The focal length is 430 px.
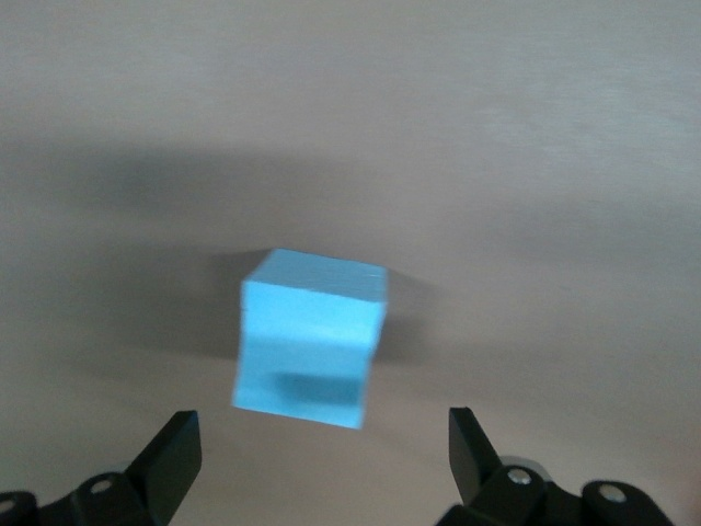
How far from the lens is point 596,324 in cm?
22.7

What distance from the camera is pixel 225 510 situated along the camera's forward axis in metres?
0.280

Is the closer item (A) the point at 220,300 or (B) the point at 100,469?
(A) the point at 220,300

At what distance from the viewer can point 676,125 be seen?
0.647ft

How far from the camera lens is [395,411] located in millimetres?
250

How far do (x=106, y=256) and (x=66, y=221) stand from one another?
0.028m

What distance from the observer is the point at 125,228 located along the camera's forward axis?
0.747 feet

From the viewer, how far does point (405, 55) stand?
0.197 m

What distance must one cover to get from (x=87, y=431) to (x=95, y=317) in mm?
82

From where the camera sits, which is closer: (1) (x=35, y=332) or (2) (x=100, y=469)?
(1) (x=35, y=332)

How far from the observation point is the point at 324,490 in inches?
10.64

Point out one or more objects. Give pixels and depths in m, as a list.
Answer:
- cube [310,336]: 0.175 m

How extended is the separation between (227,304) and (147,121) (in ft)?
0.338

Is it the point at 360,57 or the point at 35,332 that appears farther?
the point at 35,332

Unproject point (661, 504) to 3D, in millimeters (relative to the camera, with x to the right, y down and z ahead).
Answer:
(186, 145, 254)

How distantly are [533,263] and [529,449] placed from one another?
0.380 feet

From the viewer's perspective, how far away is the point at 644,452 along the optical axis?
9.68 inches

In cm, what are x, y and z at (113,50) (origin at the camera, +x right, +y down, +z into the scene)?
(-11.6, -10.3, 20.2)
